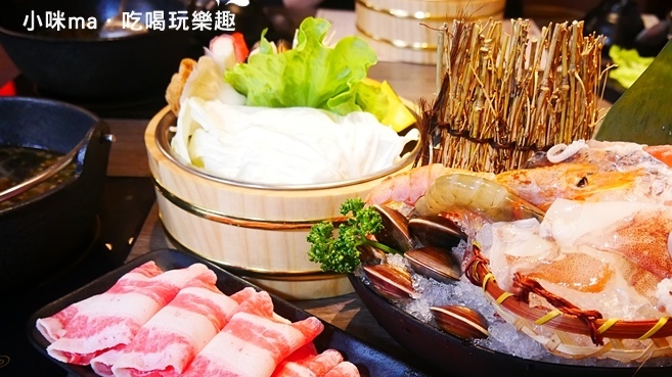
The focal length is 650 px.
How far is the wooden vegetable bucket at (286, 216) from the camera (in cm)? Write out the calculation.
Endpoints: (147, 124), (411, 164)
Physical size: about 24.4 cm
Size in the image = sqrt((411 - 147)^2 + (164 - 124)^2) = 267 px
Distance = focal length * physical size / size in the image = 650 * 24.4 / 267 = 59.4 cm
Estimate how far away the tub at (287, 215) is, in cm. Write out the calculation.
Endpoints: (146, 127), (411, 165)
Physical size: about 24.5 cm
Size in the image = sqrt((411 - 146)^2 + (165 - 127)^2) = 268 px
Distance = focal length * physical size / size in the image = 650 * 24.5 / 268 = 59.4 cm
